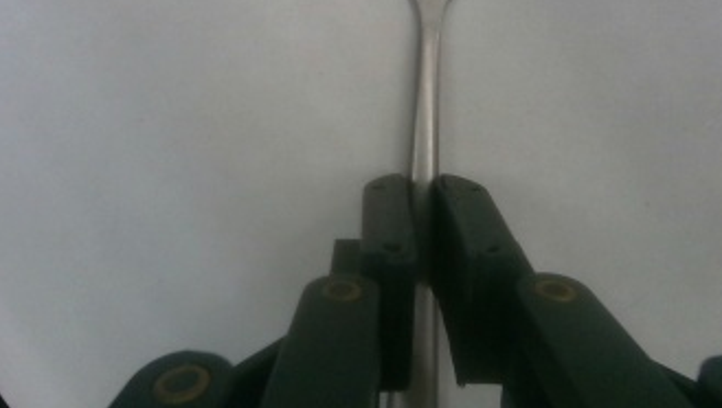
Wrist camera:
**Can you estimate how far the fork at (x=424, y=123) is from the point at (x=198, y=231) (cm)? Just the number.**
5.8

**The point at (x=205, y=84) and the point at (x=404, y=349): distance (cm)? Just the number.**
7.4

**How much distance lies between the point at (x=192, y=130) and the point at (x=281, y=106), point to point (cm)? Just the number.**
2.2

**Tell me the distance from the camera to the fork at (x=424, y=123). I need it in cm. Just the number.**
10.4

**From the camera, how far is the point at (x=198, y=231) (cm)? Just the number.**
11.3

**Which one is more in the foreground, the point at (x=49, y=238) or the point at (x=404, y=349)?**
point at (x=404, y=349)

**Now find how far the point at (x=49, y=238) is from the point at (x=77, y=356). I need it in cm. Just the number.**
2.9

